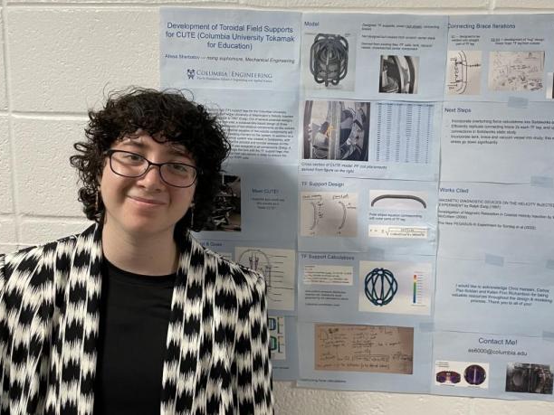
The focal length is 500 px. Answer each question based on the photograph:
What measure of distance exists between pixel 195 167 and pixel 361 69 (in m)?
0.47

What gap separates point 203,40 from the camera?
47.5 inches

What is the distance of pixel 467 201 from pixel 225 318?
0.63 meters

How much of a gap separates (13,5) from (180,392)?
101cm

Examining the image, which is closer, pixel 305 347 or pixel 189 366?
pixel 189 366

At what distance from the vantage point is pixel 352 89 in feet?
3.87

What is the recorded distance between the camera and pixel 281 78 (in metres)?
1.20

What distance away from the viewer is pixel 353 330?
125cm

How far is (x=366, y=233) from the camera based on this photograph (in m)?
1.22

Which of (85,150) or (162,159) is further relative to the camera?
(85,150)

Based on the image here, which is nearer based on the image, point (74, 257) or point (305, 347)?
point (74, 257)

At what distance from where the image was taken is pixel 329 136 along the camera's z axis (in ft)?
3.92

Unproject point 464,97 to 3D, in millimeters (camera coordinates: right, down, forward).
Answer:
(441, -259, 1147)

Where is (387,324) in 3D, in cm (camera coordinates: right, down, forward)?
(28, 29, 124)

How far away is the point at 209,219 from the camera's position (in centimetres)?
125

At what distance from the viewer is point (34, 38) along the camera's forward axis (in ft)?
4.14

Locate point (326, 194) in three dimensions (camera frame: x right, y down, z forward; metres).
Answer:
(0.12, -0.03, 1.21)

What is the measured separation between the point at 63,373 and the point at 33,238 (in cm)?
46

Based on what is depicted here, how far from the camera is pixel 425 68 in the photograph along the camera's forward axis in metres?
1.15

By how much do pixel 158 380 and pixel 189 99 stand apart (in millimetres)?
648

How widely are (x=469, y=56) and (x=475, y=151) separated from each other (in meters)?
0.22
